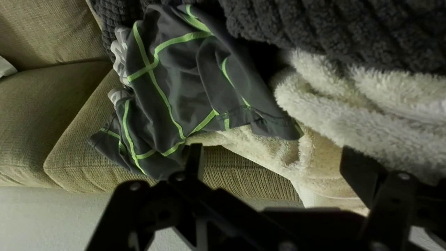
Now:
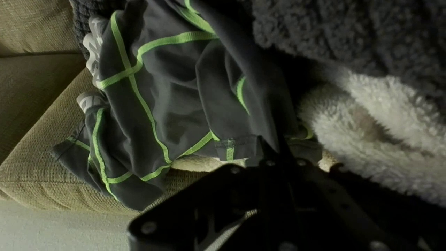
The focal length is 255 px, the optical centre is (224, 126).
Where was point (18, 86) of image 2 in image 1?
[55, 92]
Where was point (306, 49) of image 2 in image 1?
[252, 34]
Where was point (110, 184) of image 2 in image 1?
[138, 159]
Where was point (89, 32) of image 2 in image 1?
[115, 39]
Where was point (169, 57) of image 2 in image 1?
[177, 53]
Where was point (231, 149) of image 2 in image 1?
[227, 120]
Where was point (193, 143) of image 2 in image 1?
[201, 120]
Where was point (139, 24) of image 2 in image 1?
[154, 29]
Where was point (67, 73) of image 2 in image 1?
[95, 78]
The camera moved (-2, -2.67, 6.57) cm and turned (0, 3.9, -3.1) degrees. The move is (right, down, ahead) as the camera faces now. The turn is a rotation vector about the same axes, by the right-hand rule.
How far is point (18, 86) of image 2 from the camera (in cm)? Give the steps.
Same point in image 1: (55, 92)
Lens distortion: small
Corrected for the turn = (55, 92) rotated by (0, -3.9, 3.1) degrees = (31, 80)
Disparity in x = 31 - 18 = 13 px
Pixels from centre = 31 - 224 = -193 px
Depth = (focal length * move right - pixels from centre * move ahead) / disparity = (255 * (-2) - (-193) * 6.57) / 13 = (-510 - (-1268.01)) / 13 = 758.01 / 13 = 58.3 cm
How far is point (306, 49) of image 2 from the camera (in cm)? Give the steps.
Same point in image 1: (252, 34)
Lens distortion: small
Corrected for the turn = (252, 34) rotated by (0, -3.9, 3.1) degrees = (239, 36)
Disparity in x = 239 - 306 = -67 px
Pixels from centre = 239 - 224 = 15 px
Depth = (focal length * move right - pixels from centre * move ahead) / disparity = (255 * (-2) - 15 * 6.57) / (-67) = (-510 - 98.55) / (-67) = -608.55 / (-67) = 9.1 cm
